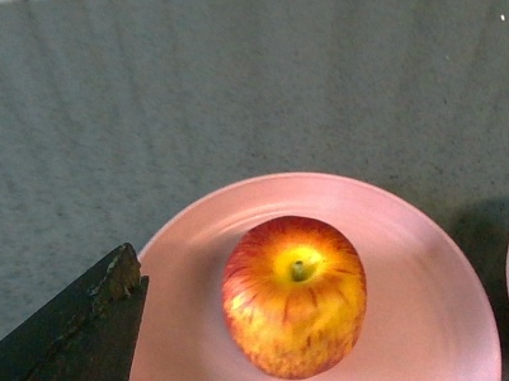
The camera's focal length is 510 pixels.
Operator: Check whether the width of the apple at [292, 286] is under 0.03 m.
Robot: No
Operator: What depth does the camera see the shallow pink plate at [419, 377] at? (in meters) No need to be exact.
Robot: That's 0.25 m.
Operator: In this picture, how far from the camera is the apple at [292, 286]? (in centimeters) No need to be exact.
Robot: That's 22 cm.
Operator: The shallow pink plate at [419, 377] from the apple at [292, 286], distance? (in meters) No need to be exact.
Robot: I get 0.09 m.
